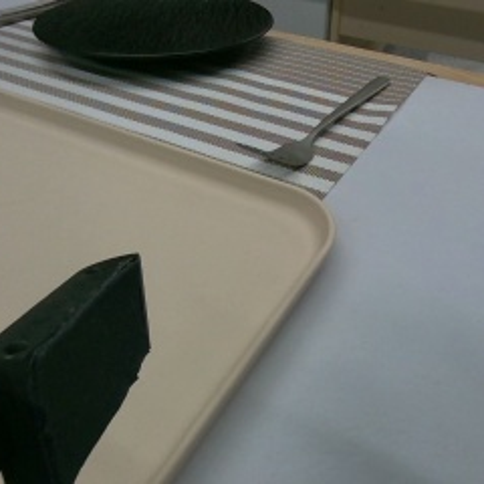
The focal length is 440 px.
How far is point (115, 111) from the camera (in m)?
0.301
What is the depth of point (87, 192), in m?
0.228
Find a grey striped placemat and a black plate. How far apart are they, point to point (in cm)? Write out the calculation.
Grey striped placemat: at (210, 103), depth ≈ 31.6 cm
Black plate: at (97, 29), depth ≈ 40.0 cm
Offset in the image plane ≈ 15.4 cm
Depth offset = 40.0 - 31.6 = 8.4 cm
Distance = sqrt(offset in the image plane^2 + depth offset^2) = sqrt(15.4^2 + 8.4^2) = 17.5 cm
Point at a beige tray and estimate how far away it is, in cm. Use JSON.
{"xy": [41, 192], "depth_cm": 22.6}
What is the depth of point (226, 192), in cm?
23.2
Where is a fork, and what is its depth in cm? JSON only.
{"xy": [293, 156], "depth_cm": 26.6}
